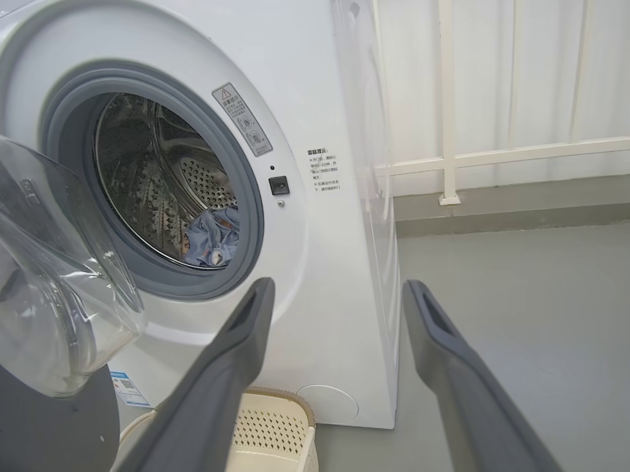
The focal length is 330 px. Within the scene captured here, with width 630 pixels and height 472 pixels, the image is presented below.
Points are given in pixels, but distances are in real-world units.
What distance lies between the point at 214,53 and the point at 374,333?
1.238 feet

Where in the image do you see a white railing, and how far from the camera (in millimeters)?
(449, 102), 963 millimeters

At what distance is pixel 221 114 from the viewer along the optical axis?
14.03 inches

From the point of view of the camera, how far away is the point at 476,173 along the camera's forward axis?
1.123m

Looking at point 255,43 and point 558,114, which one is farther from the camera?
point 558,114

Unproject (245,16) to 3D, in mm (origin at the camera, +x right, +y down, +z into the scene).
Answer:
(-64, -202, 292)

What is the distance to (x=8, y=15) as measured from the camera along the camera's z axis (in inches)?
13.06

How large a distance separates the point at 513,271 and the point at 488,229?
22.5 cm

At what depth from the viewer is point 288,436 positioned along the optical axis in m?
0.512

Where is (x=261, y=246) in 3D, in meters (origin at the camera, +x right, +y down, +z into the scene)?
(-0.069, 0.014, 0.431)

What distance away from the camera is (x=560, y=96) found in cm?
91.4

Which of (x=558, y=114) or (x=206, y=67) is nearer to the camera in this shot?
(x=206, y=67)

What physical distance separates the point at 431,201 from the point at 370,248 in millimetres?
833

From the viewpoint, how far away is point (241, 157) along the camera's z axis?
0.376m

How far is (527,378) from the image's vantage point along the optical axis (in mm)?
570

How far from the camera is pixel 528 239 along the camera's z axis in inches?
39.24

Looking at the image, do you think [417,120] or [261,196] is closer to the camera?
[261,196]

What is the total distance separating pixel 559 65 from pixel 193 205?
1096 millimetres
